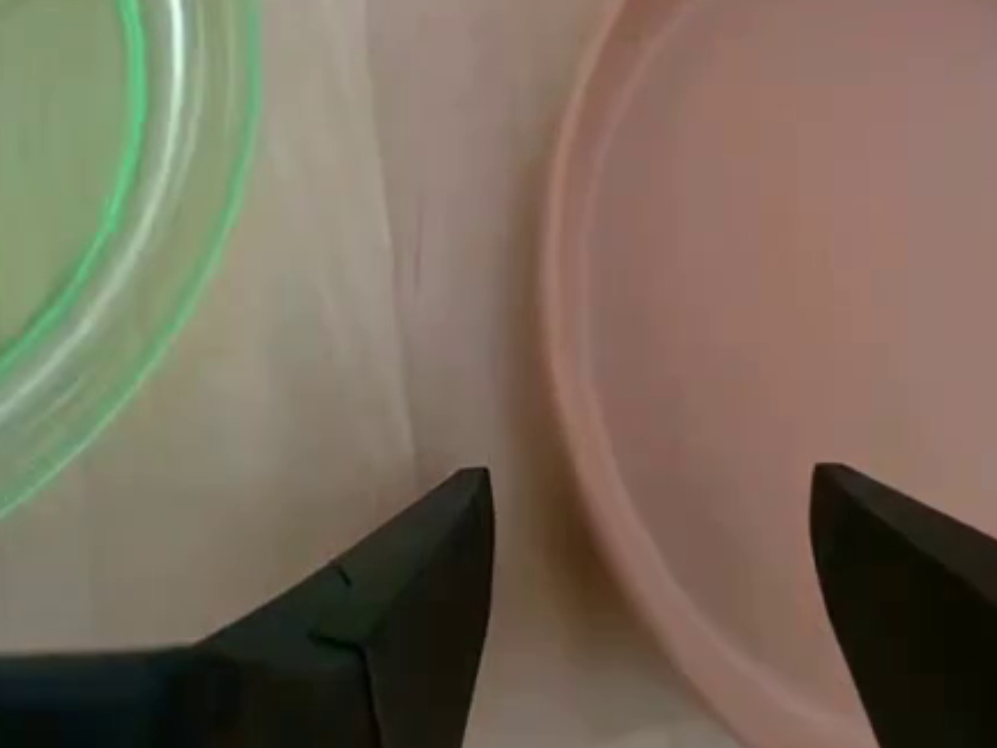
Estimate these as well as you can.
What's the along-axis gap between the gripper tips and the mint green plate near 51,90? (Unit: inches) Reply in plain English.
Looking down the gripper's axis, the fingertips are behind the mint green plate near 51,90 by 0.7in.
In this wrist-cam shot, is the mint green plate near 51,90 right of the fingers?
No.
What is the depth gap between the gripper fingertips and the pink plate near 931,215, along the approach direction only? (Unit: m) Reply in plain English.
Moving straight along its axis, the tool tip reaches the level of the pink plate near 931,215 after 0.058m.
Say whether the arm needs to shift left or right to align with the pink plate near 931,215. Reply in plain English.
Relative to my fingers, the pink plate near 931,215 is on my right.
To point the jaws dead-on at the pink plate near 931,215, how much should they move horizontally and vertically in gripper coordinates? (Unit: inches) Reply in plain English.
To line the gripper up with the pink plate near 931,215 in its own frame, it should move 2.4in to the right and 1.4in up.
